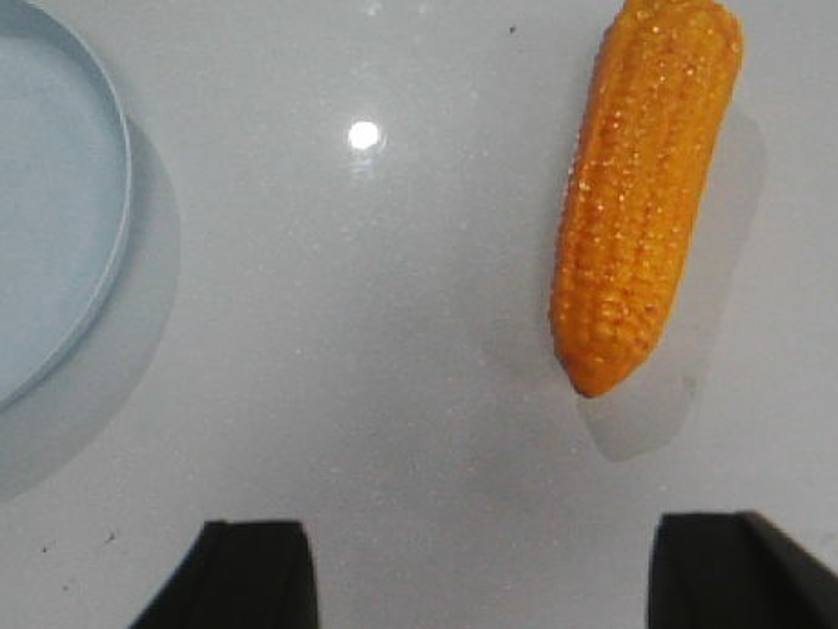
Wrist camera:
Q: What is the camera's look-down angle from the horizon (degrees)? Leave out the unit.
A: 69
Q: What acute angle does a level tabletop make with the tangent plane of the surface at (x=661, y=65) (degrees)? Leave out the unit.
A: 7
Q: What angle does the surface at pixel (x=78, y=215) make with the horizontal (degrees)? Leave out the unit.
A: 0
